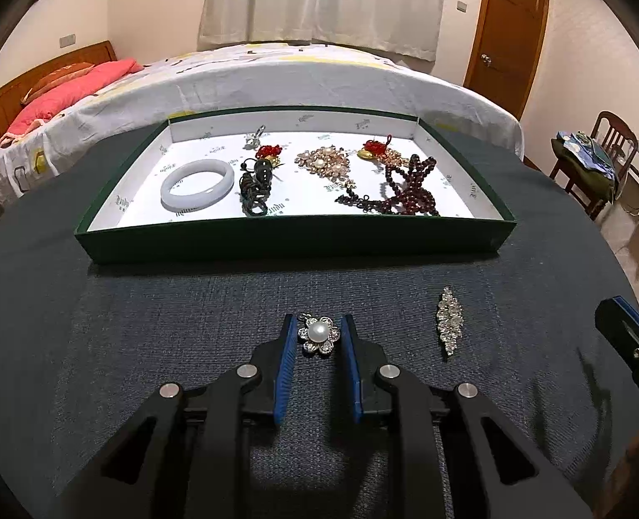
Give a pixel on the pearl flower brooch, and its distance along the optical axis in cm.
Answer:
[319, 335], 12.1 cm

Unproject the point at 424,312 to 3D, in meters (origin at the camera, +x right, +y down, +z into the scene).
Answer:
(0.063, 0.031, 0.141)

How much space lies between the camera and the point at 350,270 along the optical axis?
0.158 metres

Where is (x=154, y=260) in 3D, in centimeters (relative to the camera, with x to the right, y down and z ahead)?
(-10.9, 0.1, 14.4)

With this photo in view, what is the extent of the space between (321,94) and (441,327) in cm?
46.4

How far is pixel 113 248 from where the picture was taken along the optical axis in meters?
0.130

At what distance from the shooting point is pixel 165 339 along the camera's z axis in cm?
11.7

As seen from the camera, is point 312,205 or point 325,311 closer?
point 325,311

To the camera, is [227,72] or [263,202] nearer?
[263,202]

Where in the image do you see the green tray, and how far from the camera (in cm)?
[295, 241], 14.5 cm

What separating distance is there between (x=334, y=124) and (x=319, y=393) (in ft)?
0.955

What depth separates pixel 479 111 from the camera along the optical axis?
0.438 m

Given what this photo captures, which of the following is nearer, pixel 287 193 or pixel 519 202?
pixel 287 193

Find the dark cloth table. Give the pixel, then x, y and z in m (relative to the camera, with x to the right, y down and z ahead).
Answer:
(154,324), at (-0.095, 0.037, 0.122)

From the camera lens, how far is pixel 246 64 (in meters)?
0.382

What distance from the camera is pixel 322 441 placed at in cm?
9.4

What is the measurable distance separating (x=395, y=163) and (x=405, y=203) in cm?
8.3

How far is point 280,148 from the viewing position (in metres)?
0.232

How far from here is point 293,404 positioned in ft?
0.344

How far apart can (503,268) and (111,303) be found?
289 mm
